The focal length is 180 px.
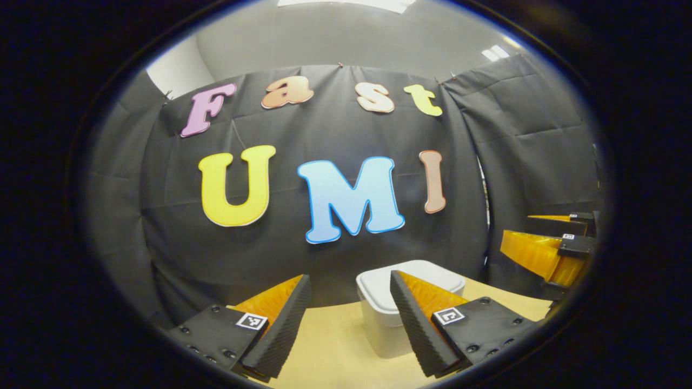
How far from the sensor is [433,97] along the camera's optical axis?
0.859 meters

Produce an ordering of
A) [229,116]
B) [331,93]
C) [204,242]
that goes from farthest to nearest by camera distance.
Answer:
[331,93] → [229,116] → [204,242]

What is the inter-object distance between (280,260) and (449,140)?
1090 mm

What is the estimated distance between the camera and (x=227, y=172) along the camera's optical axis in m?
0.582

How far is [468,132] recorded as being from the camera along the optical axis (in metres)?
0.844

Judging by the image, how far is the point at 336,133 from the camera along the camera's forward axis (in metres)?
0.698

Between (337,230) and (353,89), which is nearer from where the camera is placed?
(337,230)

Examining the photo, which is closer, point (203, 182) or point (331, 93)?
point (203, 182)

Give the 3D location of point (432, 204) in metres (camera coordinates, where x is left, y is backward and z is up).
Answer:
(-0.403, -0.729, -0.030)

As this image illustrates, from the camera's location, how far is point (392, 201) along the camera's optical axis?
0.678 meters

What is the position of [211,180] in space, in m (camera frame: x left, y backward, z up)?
(0.552, -0.553, 0.085)

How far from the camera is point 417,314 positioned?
0.072 m

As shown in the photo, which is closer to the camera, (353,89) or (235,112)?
(235,112)

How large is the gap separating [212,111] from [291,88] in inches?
17.73

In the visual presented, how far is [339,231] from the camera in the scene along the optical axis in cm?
63.2

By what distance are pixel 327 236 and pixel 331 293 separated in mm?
280

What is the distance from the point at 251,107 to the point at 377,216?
2.725ft

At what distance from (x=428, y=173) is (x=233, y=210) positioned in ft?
2.833

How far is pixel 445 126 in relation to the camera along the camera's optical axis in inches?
32.80

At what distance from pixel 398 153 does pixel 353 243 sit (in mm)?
482

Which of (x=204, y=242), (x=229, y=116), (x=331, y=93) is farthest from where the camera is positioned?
(x=331, y=93)

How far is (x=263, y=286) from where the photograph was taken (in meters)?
0.552

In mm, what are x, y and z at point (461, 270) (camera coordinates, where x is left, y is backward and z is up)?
(-655, -734, -457)
